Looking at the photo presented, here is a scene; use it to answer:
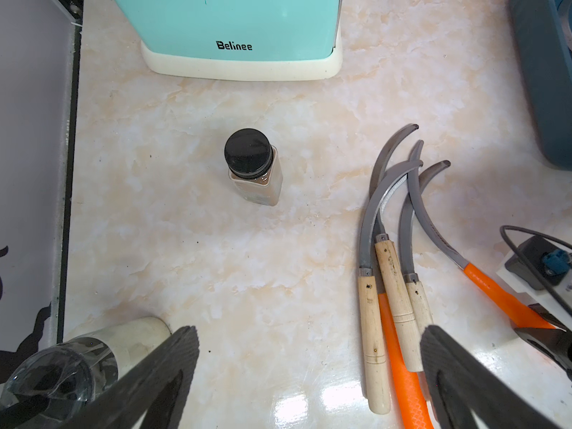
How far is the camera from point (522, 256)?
0.628ft

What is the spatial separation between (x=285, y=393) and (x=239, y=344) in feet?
0.229

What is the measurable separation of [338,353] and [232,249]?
0.167 meters

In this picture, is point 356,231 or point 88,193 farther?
point 88,193

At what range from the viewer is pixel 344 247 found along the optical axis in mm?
295

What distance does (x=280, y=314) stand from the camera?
28.5 cm

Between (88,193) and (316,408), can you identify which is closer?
(316,408)

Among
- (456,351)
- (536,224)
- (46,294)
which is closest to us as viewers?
(456,351)

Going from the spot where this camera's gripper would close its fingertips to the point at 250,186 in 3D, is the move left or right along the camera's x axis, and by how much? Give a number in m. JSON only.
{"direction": "left", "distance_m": 0.043}

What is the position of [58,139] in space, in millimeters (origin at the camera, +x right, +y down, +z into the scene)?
(-331, -104, 378)

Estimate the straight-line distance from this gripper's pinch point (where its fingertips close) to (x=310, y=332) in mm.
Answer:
200

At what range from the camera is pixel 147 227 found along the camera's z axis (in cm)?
31.3

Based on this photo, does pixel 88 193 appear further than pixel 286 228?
Yes

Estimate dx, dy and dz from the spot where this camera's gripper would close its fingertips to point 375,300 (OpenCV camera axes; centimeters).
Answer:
(9.1, 4.2, 16.6)

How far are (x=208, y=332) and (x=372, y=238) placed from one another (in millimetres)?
218

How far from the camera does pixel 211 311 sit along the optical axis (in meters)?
0.290

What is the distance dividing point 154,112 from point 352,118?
0.276 m

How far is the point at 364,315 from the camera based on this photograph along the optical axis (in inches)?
10.31

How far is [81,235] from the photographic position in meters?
0.316

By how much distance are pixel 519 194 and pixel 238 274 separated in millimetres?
381

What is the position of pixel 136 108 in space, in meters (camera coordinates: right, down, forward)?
(-0.206, -0.138, 0.348)

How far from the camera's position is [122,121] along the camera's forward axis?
1.131 ft

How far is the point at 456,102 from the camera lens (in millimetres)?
327

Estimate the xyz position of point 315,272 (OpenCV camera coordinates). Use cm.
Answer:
(3.7, 6.5, 29.1)

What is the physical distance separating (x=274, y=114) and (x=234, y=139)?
14.1 cm

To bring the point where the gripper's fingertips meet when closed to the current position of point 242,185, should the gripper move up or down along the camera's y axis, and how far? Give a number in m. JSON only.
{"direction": "up", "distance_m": 0.074}

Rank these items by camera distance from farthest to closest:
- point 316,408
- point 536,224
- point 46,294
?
1. point 46,294
2. point 536,224
3. point 316,408
